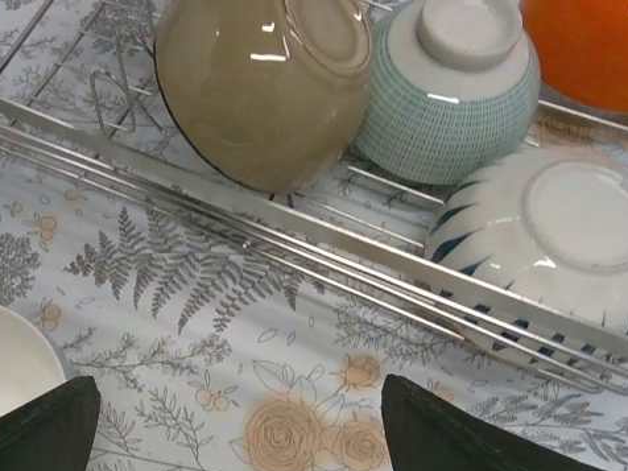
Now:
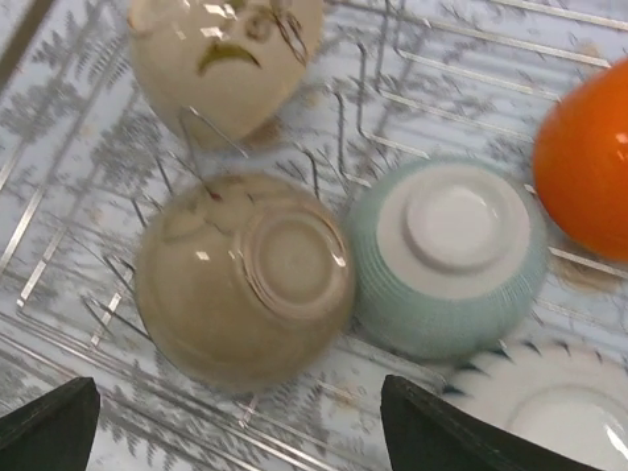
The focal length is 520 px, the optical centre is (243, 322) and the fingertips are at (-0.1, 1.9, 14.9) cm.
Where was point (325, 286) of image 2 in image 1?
[353, 54]
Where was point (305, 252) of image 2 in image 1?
[332, 18]
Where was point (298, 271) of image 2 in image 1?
[328, 32]
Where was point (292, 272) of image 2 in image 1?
[323, 31]
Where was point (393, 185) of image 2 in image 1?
[403, 6]
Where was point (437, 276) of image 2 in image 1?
[449, 73]
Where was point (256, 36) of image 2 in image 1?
out of view
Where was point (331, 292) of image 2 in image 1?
[357, 61]
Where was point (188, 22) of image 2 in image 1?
out of view
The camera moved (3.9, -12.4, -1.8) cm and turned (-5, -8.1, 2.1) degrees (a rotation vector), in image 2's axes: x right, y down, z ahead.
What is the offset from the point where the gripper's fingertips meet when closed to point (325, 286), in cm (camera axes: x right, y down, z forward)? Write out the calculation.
Match in image 1: (353, 54)
Lens distortion: small
Corrected for the turn = (353, 54) rotated by (5, 8.1, -2.1) degrees = (429, -25)
Parallax in y = -25 - 286 = -311 px
Pixels from centre = -25 - 322 = -347 px
Depth = (focal length * move down - pixels from centre * move ahead) / parallax = (520 * (-12.4) - (-347) * (-1.8)) / (-311) = (-6448 - 624.6) / (-311) = -7072.6 / (-311) = 22.7 cm
Right of the camera = (x - centre x) * depth / focal length = (325 - 243) * 22.7 / 520 = 3.6 cm
Down from the camera = (y - centre y) * depth / focal length = (286 - 322) * 22.7 / 520 = -1.6 cm
From the fingertips = (right, down, depth) - fingertips = (3.6, -1.6, 22.7) - (-0.1, 1.9, 14.9) = (3.7, -3.5, 7.8) cm
If I closed now, would that point be between the fingertips? no
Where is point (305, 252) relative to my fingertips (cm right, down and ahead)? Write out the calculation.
Match in image 1: (332, 18)
Lens distortion: small
Corrected for the turn = (332, 18) rotated by (5, 8.1, -2.1) degrees = (405, -64)
Parallax in y = -64 - 252 = -316 px
Pixels from centre = -64 - 322 = -386 px
Depth = (focal length * move down - pixels from centre * move ahead) / parallax = (520 * (-12.4) - (-386) * (-1.8)) / (-316) = (-6448 - 694.8) / (-316) = -7142.8 / (-316) = 22.6 cm
Right of the camera = (x - centre x) * depth / focal length = (305 - 243) * 22.6 / 520 = 2.7 cm
Down from the camera = (y - centre y) * depth / focal length = (252 - 322) * 22.6 / 520 = -3.0 cm
From the fingertips = (right, down, depth) - fingertips = (2.7, -3.0, 22.6) - (-0.1, 1.9, 14.9) = (2.8, -4.9, 7.7) cm
If I closed now, would that point be between the fingertips? no
